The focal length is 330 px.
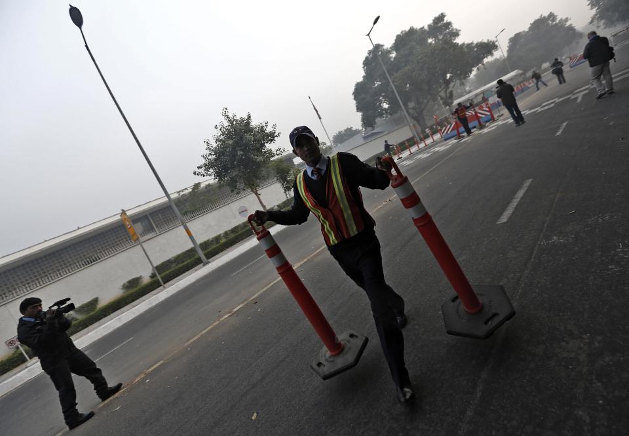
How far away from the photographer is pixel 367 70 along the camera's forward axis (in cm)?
5553

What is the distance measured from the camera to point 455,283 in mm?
2475

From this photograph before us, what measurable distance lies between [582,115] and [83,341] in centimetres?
1771

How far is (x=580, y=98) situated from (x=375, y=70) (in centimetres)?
4510

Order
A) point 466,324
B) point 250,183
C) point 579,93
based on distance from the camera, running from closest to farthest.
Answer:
point 466,324 → point 579,93 → point 250,183

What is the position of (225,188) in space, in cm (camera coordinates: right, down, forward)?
(-818, -272, 3020)

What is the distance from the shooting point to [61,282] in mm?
21391

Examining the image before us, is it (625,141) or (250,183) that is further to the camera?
(250,183)

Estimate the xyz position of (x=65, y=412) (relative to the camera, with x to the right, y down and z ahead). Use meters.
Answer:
(-3.34, 2.62, 4.41)

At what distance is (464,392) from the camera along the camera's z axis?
206 cm

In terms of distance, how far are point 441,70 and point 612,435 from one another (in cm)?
5019

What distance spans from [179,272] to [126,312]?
4.94m

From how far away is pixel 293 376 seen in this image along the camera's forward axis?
316cm

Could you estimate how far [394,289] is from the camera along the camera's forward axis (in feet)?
13.2

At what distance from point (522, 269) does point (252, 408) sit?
2.84 m

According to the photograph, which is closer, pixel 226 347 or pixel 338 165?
pixel 338 165

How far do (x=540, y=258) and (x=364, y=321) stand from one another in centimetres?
185

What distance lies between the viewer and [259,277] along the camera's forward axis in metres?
8.32

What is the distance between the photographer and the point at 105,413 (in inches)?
172

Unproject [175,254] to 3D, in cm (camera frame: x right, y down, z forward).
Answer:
(-1096, 290, 2594)

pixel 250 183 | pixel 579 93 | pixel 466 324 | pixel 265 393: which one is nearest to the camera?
pixel 466 324

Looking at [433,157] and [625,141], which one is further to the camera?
[433,157]

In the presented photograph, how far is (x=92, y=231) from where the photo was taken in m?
24.2
